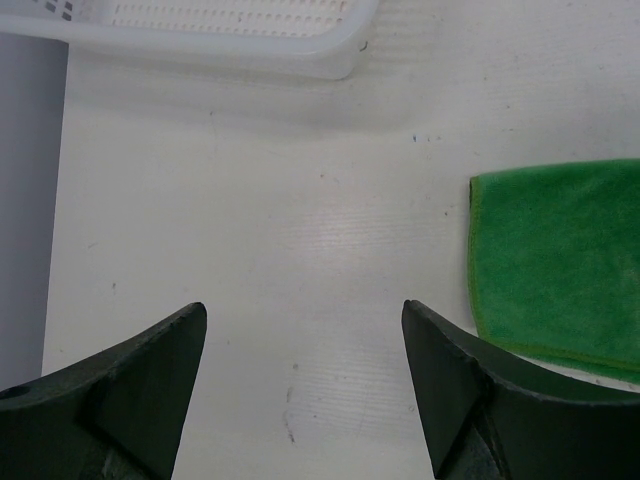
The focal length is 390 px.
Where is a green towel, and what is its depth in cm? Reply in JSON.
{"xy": [554, 232], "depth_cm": 25.8}
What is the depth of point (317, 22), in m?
0.329
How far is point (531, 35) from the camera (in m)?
0.285
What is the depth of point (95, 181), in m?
0.381
